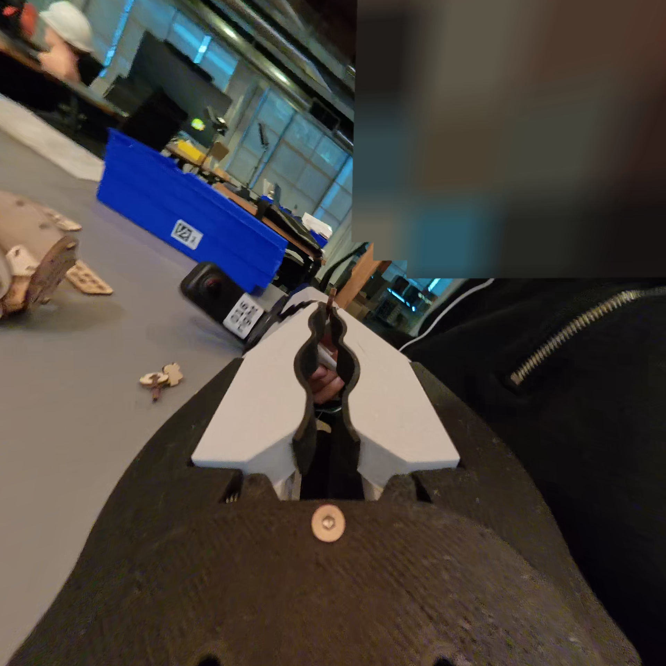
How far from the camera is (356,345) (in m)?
0.10

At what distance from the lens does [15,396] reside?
14.3cm

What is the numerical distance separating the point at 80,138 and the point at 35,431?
2458 mm

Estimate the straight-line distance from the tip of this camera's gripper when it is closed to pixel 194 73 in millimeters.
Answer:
6853

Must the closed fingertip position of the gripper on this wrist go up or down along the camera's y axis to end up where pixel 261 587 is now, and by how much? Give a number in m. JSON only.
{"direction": "down", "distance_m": 0.053}

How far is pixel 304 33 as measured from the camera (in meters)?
3.73

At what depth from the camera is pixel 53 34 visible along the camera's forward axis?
1812 millimetres

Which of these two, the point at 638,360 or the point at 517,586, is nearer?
the point at 517,586

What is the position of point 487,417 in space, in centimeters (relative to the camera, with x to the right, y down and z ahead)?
(10.3, 5.6, 18.5)

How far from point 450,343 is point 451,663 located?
227mm

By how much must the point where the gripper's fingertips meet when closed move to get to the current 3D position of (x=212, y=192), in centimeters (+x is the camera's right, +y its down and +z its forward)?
(-26.1, -28.8, 45.0)

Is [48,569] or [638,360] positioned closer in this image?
[48,569]

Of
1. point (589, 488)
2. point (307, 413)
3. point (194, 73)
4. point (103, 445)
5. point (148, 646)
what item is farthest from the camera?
point (194, 73)

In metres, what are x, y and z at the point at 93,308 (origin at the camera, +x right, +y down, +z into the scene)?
(-0.197, -0.020, 0.230)

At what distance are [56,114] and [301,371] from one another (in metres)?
2.99

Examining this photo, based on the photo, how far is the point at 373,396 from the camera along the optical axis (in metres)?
0.08

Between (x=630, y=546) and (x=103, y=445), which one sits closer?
(x=630, y=546)

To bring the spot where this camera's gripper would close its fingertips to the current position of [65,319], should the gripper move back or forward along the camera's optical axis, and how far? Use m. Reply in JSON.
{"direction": "forward", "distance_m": 0.050}

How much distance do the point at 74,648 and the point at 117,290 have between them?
0.998ft

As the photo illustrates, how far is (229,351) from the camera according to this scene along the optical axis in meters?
0.30

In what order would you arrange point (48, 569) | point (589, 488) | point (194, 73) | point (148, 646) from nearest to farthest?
point (148, 646), point (48, 569), point (589, 488), point (194, 73)

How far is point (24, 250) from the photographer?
7.48 inches

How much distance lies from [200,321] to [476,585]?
33.0 centimetres

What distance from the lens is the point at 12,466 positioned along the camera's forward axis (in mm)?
120

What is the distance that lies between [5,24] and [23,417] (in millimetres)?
2690

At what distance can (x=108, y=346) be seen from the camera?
0.21m

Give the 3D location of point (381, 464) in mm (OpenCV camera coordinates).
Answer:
(12, 32, 68)
